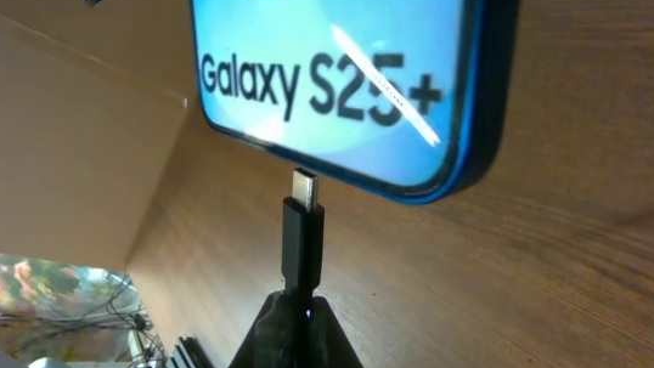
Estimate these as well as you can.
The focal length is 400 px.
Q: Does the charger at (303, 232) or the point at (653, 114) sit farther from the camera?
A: the point at (653, 114)
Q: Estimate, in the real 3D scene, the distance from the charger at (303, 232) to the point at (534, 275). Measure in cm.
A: 27.0 cm
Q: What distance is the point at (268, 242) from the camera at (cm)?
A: 52.6 cm
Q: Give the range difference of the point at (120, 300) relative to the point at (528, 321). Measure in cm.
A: 236.9 cm
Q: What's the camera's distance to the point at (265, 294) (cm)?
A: 50.1 cm
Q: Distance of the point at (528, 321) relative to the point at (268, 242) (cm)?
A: 32.2 cm
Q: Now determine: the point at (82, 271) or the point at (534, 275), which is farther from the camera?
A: the point at (82, 271)
